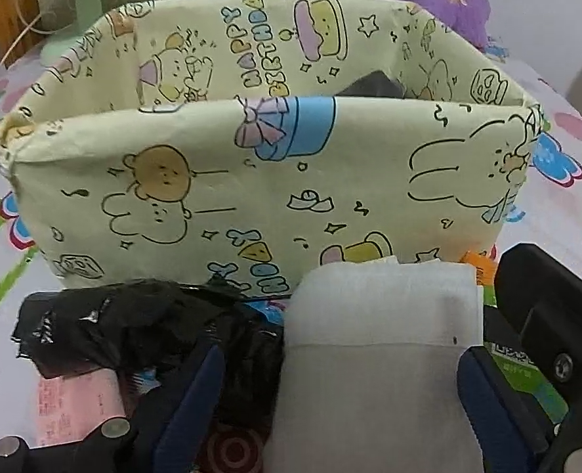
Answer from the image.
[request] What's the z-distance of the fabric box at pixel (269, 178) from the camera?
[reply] 13.2 cm
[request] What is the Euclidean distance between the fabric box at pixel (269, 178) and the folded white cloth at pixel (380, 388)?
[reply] 7.4 cm
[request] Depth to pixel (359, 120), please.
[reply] 11.6 cm
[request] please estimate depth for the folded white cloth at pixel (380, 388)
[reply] 10.9 cm
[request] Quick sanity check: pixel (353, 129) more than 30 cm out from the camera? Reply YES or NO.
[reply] NO
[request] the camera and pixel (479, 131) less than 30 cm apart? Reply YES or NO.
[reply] YES
